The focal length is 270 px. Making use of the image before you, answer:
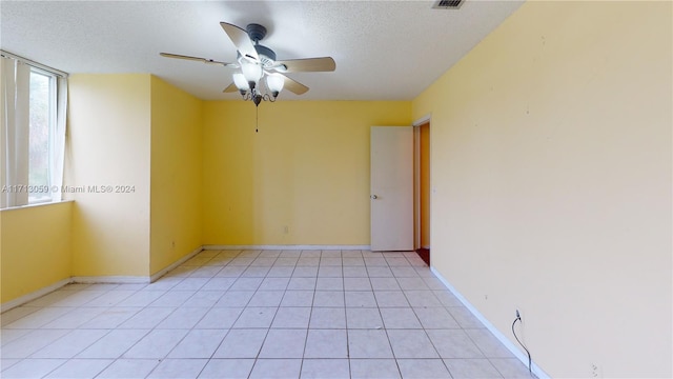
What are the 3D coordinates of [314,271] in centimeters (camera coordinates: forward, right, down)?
(351, -28, 106)

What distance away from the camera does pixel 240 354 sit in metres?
1.92

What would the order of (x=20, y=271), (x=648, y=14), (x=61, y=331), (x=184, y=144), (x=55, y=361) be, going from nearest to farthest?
(x=648, y=14) < (x=55, y=361) < (x=61, y=331) < (x=20, y=271) < (x=184, y=144)

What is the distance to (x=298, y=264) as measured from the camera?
3.75 metres

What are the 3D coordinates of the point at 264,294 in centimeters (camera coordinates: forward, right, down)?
(286, -76, 111)

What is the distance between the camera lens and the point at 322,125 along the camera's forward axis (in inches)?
171

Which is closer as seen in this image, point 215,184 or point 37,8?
point 37,8

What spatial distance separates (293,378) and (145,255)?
2478 mm

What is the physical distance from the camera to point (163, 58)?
2639mm

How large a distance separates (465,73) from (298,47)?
1.60 meters

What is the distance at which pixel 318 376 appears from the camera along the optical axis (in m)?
1.71

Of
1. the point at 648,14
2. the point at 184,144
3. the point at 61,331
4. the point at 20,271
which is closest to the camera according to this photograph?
the point at 648,14

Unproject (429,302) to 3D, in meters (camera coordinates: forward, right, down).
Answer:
(2.69, 0.93, 1.13)

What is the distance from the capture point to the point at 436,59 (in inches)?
105

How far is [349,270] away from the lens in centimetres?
355

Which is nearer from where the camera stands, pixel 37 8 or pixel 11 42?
pixel 37 8

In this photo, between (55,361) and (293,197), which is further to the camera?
(293,197)

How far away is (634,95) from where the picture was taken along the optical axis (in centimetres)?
112

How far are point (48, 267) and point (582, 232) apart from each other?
15.2 feet

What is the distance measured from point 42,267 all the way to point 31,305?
15.4 inches

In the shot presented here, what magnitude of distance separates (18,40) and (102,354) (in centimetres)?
268

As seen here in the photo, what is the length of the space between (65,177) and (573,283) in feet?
15.4

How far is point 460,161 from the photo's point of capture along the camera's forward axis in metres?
2.75
